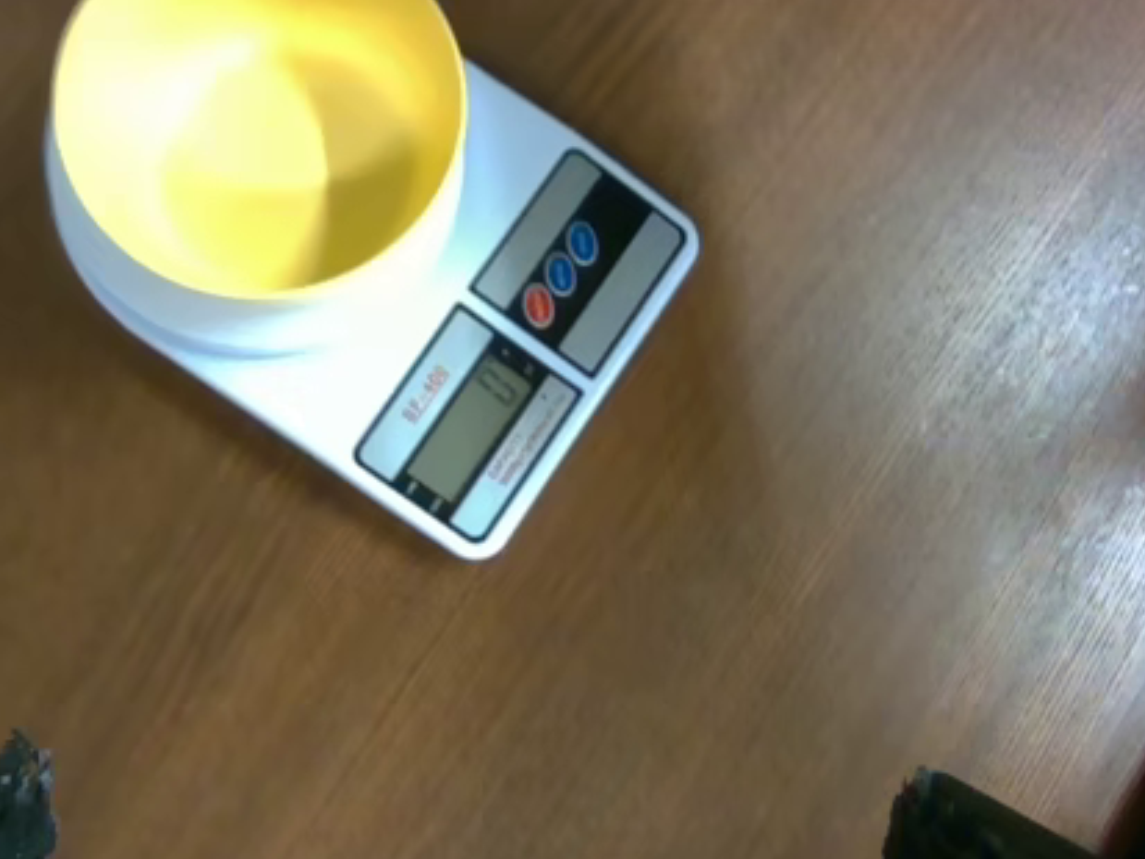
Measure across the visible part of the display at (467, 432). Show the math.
Actual size ≈ 5.2 cm
Edge pixels: (428, 489), (512, 368)
Apparent size = √((512 − 428)² + (489 − 368)²) = 147 px
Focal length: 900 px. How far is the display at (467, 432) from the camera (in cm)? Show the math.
Depth = focal length × actual size / apparent size = 900 × 5.2 / 147 = 31.8 cm
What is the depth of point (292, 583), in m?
0.328
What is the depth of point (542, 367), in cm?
32.4
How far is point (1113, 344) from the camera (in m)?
0.356
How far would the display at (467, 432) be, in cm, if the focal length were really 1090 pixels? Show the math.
Depth = focal length × actual size / apparent size = 1090 × 5.2 / 147 = 38.6 cm
